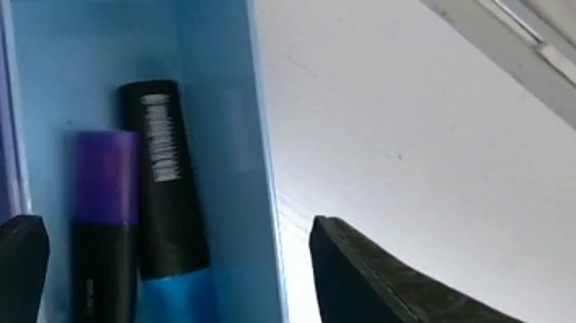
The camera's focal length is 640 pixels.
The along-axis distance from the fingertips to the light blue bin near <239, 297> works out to 2.0 centimeters.
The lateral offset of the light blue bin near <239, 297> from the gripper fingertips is 1.9 centimeters to the right.
